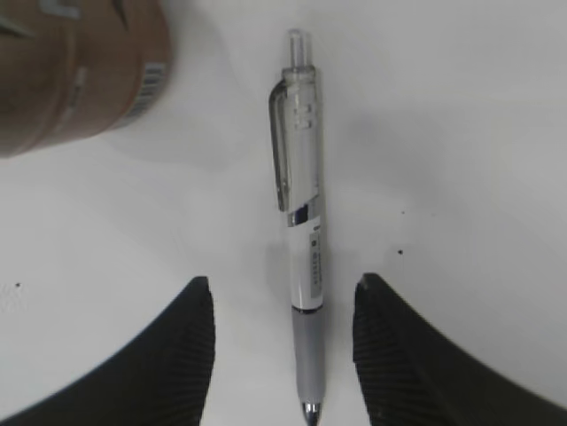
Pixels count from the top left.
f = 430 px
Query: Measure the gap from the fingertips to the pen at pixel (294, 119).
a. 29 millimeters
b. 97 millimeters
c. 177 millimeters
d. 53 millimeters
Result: d. 53 millimeters
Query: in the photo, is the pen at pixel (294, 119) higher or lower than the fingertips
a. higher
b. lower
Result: a. higher
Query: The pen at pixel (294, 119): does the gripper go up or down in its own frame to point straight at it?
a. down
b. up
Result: b. up
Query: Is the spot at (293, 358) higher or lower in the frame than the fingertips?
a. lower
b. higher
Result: a. lower
